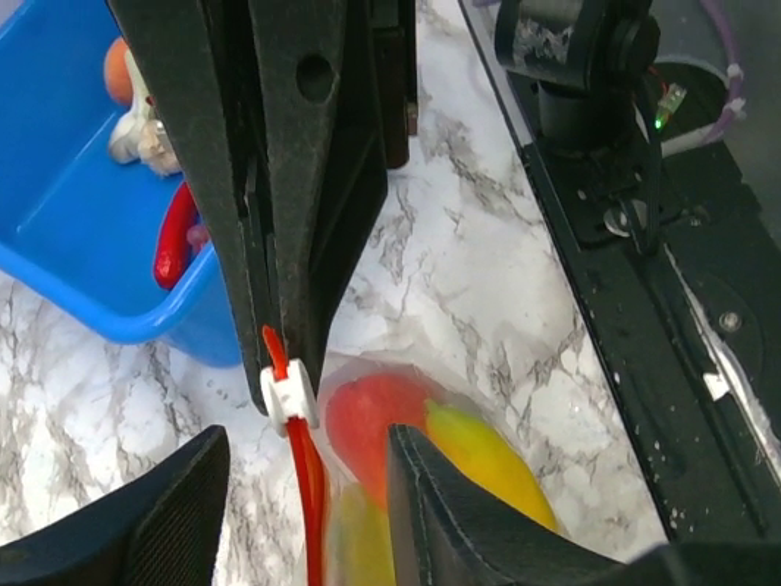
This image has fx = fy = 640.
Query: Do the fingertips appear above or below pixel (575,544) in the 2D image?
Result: above
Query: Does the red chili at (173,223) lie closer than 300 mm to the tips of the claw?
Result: no
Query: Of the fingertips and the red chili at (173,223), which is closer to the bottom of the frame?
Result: the fingertips
